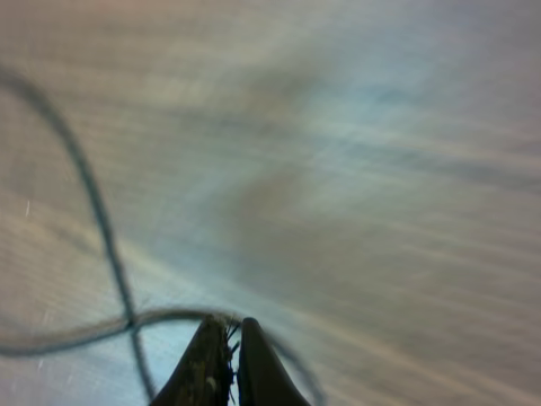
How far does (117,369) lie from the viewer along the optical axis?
0.208 meters

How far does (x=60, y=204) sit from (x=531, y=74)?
242 mm

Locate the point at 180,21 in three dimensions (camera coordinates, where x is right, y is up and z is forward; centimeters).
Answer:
(-4.4, 8.8, 17.4)

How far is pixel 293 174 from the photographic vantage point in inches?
7.32

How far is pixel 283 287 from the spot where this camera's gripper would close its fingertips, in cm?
10.4

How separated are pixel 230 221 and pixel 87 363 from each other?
12.4cm

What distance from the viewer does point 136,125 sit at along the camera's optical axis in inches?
7.20

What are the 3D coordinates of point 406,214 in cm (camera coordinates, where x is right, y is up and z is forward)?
(6.7, -0.6, 18.9)

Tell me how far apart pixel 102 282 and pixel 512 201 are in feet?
0.711

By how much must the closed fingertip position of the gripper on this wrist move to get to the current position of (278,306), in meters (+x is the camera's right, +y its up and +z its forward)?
(0.013, -0.021, 0.104)

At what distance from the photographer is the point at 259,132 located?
0.599 ft

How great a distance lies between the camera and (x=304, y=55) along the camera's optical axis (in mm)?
176

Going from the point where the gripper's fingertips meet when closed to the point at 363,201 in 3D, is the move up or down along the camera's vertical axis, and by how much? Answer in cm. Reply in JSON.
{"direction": "up", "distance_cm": 3.5}

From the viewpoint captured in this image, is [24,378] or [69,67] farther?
[24,378]

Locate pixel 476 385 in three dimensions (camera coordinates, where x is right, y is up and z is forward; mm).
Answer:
(109, -97, 204)

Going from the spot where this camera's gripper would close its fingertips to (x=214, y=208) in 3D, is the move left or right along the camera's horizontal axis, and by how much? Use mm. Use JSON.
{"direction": "left", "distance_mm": 21}

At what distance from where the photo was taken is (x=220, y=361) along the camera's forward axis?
0.228 ft

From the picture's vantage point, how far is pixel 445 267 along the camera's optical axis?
193 millimetres

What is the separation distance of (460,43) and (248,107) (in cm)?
10.1

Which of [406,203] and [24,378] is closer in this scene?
[406,203]

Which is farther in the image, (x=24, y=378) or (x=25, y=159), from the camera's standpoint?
(x=24, y=378)

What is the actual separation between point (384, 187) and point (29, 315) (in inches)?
8.36

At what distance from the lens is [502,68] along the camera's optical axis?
176 mm

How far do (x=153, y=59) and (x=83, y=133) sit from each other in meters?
0.054

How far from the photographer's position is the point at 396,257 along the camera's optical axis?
0.632 ft
